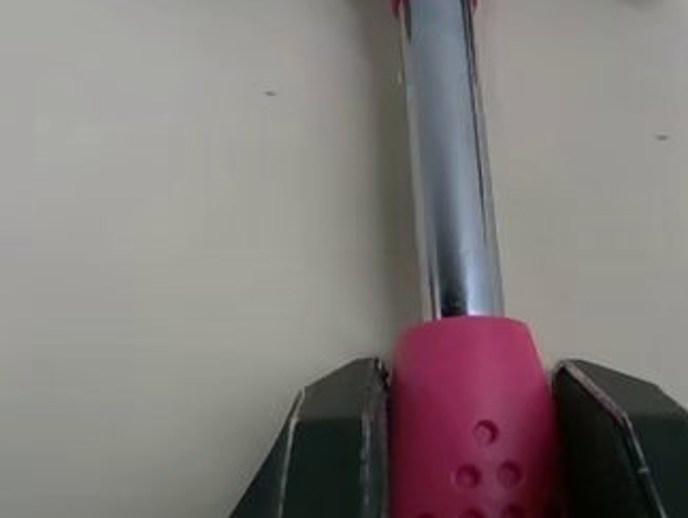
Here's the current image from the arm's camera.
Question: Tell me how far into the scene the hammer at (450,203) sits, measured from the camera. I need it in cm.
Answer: Depth: 9.9 cm.

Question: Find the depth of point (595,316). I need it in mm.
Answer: 106 mm or so.

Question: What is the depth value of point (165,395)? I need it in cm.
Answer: The depth is 10.6 cm.

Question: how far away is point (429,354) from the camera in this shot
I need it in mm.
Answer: Looks like 89 mm.

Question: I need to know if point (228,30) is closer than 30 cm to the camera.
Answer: yes

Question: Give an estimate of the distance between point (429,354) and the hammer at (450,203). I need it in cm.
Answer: roughly 2.0 cm

